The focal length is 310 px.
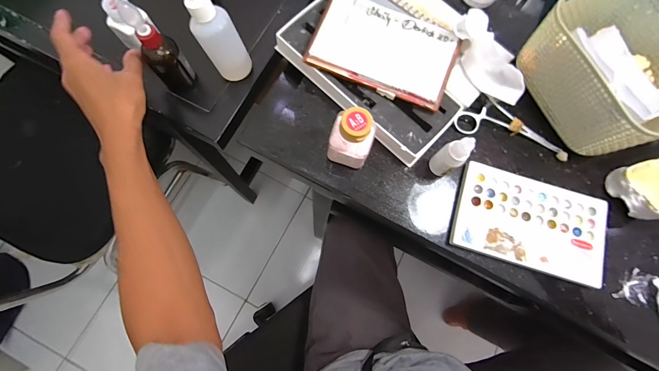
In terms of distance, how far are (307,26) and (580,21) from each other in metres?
0.32

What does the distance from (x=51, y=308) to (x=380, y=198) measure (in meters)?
1.25

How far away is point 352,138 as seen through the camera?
0.915 feet

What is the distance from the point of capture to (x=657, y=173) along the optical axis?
31.9 cm

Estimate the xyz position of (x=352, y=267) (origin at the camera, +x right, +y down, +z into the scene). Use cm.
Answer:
(3.9, 14.3, 53.0)

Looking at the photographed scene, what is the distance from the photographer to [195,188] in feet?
3.55

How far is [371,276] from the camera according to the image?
0.55m

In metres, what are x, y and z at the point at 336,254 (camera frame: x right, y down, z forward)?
(0.012, 0.125, 0.551)

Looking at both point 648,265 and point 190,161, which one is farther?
point 190,161

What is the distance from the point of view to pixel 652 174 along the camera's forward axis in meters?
0.32

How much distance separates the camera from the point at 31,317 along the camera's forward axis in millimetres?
964

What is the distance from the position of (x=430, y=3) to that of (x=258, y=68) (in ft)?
0.80

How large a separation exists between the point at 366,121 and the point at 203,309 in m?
0.27

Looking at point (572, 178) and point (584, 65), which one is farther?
point (572, 178)

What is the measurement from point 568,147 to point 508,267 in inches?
6.21

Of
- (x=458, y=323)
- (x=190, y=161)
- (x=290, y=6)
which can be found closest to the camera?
(x=290, y=6)

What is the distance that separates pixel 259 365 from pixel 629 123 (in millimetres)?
652

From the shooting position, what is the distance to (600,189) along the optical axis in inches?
13.57

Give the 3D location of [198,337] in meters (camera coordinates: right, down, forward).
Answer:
(-0.137, 0.159, 0.318)

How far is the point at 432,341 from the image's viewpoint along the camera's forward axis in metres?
1.01

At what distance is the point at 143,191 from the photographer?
332 mm

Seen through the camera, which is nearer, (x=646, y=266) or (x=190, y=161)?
(x=646, y=266)

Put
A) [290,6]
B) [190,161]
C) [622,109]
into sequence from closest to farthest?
1. [622,109]
2. [290,6]
3. [190,161]
